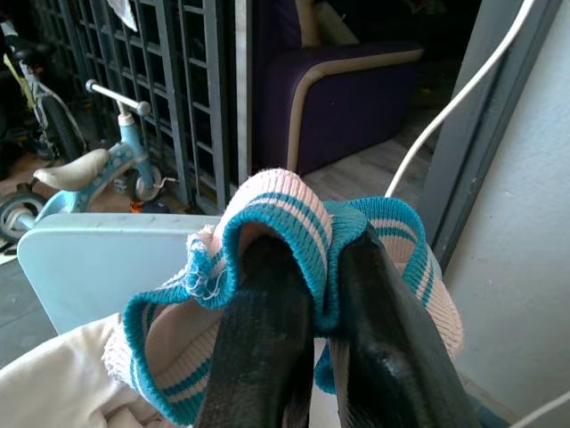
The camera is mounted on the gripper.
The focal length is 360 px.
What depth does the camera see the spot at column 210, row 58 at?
1.014 m
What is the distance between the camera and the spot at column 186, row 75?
1.115 m
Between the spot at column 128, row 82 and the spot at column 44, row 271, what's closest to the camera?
the spot at column 44, row 271
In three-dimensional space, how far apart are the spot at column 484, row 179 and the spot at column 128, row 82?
1.312 m
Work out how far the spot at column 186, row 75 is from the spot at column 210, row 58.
0.139 m
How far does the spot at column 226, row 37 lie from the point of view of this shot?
1.051 m
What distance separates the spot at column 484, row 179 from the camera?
0.632 m
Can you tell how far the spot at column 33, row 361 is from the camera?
0.262 m
